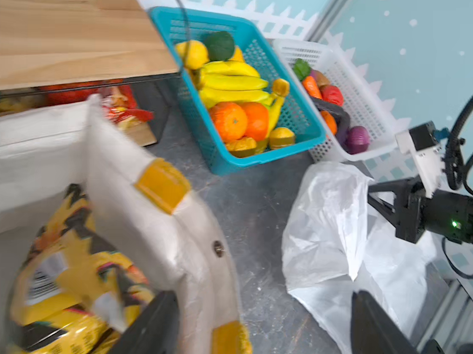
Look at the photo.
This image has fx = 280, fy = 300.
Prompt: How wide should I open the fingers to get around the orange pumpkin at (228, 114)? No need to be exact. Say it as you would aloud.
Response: Two inches.

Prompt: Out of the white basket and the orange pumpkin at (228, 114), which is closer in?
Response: The orange pumpkin.

